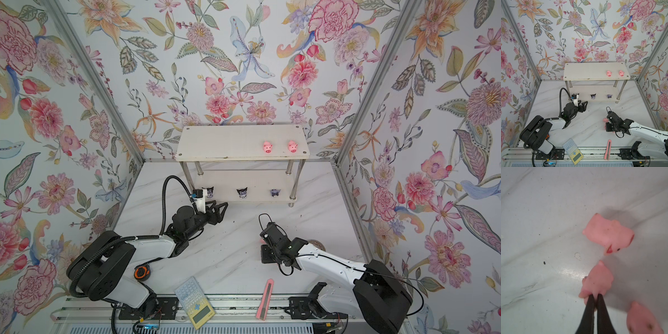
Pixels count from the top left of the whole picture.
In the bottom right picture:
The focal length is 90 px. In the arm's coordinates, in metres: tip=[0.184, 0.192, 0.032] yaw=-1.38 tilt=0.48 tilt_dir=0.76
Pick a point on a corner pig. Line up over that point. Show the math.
Corner pig: at (643, 320)
Spot straight below the gripper: (598, 288)
Offset right in the image: about 0.048 m
Offset up in the image: about -0.013 m
Image right, in the arm's axes = (cos(yaw), sin(yaw)) = (cos(-1.38), sin(-1.38)) = (0.190, -0.982)
Image up, in the arm's axes = (-sin(yaw), cos(yaw)) = (0.982, 0.190)
Move = offset right * image right + offset up * image up = 0.048 * (0.190, -0.982) + (-0.013) * (0.982, 0.190) = (-0.004, -0.050) m
Target = tip + move = (0.184, 0.192) + (-0.004, -0.050) = (0.180, 0.142) m
Length of the move = sqrt((-0.004)^2 + (-0.050)^2) = 0.050 m
Lined up already (within 0.02 m)? 0.050 >= 0.02, so no
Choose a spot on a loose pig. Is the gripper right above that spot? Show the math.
Loose pig: at (609, 235)
Spot straight below the gripper: (598, 288)
Offset right in the image: about 0.016 m
Offset up in the image: about 0.060 m
Image right, in the arm's axes = (cos(yaw), sin(yaw)) = (cos(-1.38), sin(-1.38)) = (0.190, -0.982)
Image up, in the arm's axes = (-sin(yaw), cos(yaw)) = (0.982, 0.190)
Move = offset right * image right + offset up * image up = 0.016 * (0.190, -0.982) + 0.060 * (0.982, 0.190) = (0.062, -0.004) m
Target = tip + move = (0.184, 0.192) + (0.062, -0.004) = (0.246, 0.188) m
Length of the move = sqrt(0.062^2 + (-0.004)^2) = 0.062 m
Lined up (within 0.02 m)? 0.062 >= 0.02, so no
